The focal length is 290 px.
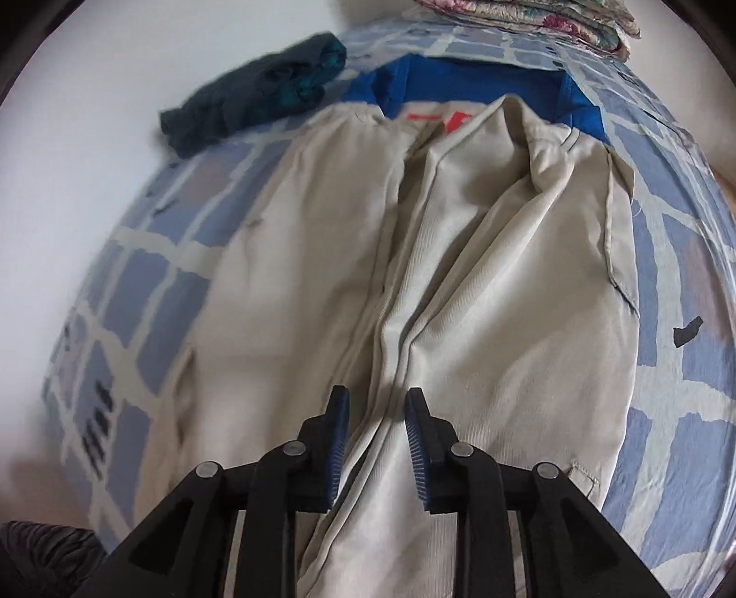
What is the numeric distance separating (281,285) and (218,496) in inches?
5.53

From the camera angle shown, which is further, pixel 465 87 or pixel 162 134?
pixel 162 134

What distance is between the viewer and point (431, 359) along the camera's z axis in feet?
0.457

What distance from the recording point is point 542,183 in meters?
0.159

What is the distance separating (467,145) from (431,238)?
91 millimetres

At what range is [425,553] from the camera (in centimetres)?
9.8

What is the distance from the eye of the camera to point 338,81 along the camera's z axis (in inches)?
14.98

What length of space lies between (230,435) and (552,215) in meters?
0.246

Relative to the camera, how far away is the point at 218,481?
58 millimetres

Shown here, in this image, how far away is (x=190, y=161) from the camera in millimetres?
380

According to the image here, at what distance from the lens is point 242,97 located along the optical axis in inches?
12.30

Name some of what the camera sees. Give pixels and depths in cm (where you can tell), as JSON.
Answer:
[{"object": "bed", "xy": [135, 293], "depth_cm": 25.7}, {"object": "large beige jacket", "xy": [488, 293], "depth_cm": 14.3}, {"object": "folded floral quilt", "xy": [525, 11]}, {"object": "dark green garment", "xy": [258, 96], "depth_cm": 31.2}]

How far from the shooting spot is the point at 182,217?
29.5 centimetres

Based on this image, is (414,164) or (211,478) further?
(414,164)

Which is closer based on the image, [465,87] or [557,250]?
[557,250]

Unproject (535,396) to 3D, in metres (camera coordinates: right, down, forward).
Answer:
(0.082, 0.046, 0.117)

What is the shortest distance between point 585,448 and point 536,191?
16.3cm

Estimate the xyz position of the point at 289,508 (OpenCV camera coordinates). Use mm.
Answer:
(-19, 51, 54)
